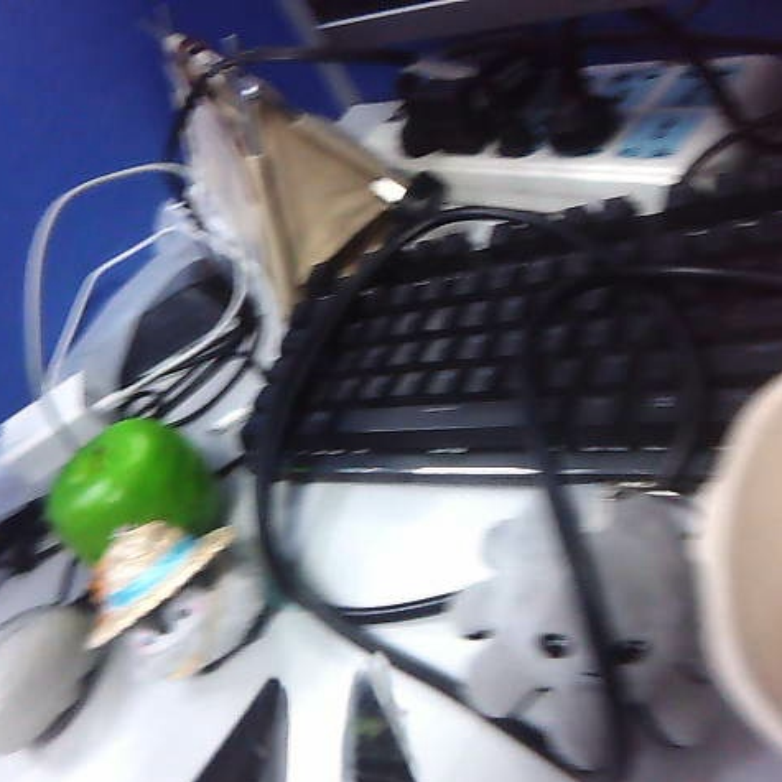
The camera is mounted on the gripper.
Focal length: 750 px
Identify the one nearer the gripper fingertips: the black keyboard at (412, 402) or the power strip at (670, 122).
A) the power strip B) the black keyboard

B

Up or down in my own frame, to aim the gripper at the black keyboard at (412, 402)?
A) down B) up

A

